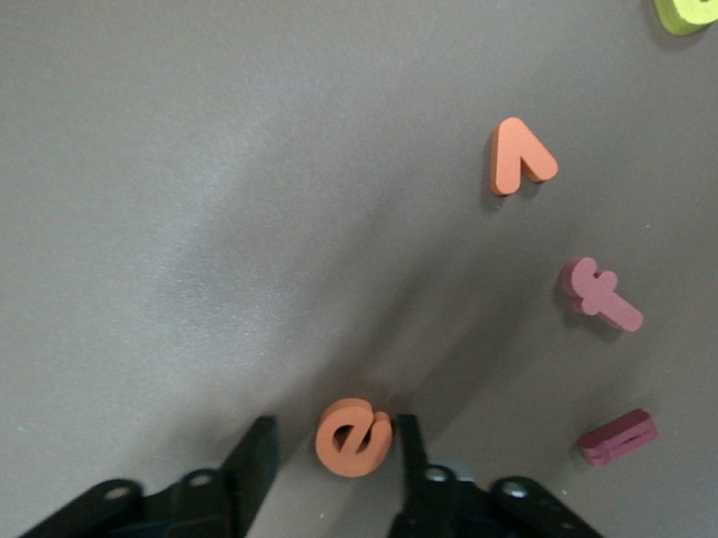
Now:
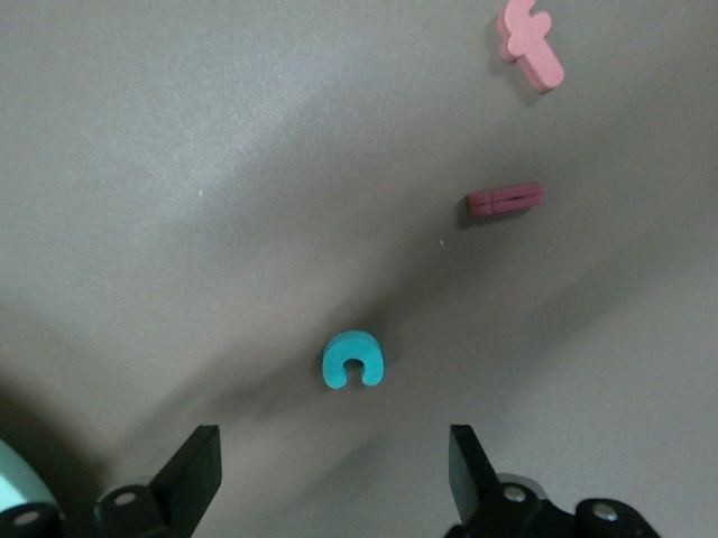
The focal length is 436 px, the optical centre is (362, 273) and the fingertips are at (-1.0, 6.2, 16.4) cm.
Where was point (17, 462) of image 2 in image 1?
out of view
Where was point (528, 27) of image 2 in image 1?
[597, 287]
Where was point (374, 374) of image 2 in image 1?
out of view
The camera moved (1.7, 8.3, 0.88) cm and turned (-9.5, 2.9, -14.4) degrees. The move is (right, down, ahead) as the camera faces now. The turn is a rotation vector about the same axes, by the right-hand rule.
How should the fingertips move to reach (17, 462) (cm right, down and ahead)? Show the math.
Same point in image 1: out of view, so can't triangulate
Depth by eye ≈ 15.1 cm
Right of the camera ≈ -12.1 cm
Down from the camera ≈ 6.6 cm
Offset = (right, down, depth) − fingertips = (-12.1, 6.6, 15.1) − (-1.0, 6.2, 16.4) = (-11.1, 0.4, -1.3) cm
Between the fingers? no
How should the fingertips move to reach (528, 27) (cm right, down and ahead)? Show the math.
Same point in image 1: (597, 287)
Lens distortion: small
With the camera's turn undone = (597, 287) rotated by (9.5, -2.9, 14.4) degrees = (567, 270)
Disparity in y = 270 − 27 = 243 px
Pixels from centre = 270 − 273 = -3 px
Depth = (focal length × move down − pixels from centre × move ahead) / disparity = (436 × 8.3 − (-3) × 0.88) / 243 = (3618.8 − (-2.64)) / 243 = 3621.44 / 243 = 14.9 cm
Right of the camera ≈ 5.8 cm
Down from the camera ≈ -8.5 cm
Offset = (right, down, depth) − fingertips = (5.8, -8.5, 14.9) − (-1.0, 6.2, 16.4) = (6.8, -14.7, -1.5) cm
Between the fingers? no
